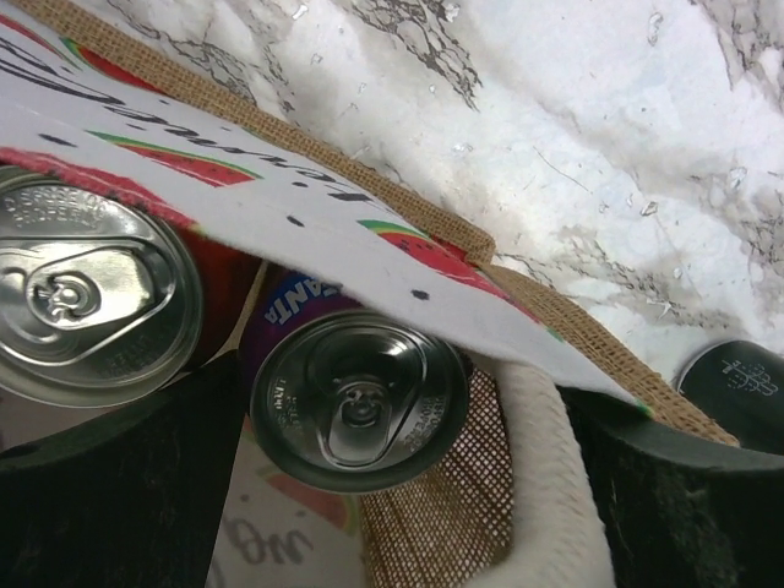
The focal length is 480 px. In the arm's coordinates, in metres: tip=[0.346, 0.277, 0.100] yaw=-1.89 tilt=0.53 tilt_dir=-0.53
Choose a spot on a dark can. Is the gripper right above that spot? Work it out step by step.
Dark can: pixel (733, 380)
Spot straight below the gripper: (372, 355)
Offset right in the picture ≈ 0.190 m
Offset up in the picture ≈ -0.057 m
Picture right, in the arm's axes = (cos(yaw), sin(yaw)) = (cos(-1.89), sin(-1.89)) = (-0.314, -0.949)
Picture up, in the arm's axes = (-sin(yaw), cos(yaw)) = (0.949, -0.314)
Move = offset right × picture right + offset up × picture up = 0.190 × (-0.314, -0.949) + (-0.057) × (0.949, -0.314) = (-0.114, -0.162) m
Target = tip + move = (0.346, 0.277) + (-0.114, -0.162) = (0.232, 0.115) m
Length of the move = √((-0.114)² + (-0.162)²) = 0.198 m
Lined up (within 0.02 m)? 0.198 ≥ 0.02, so no
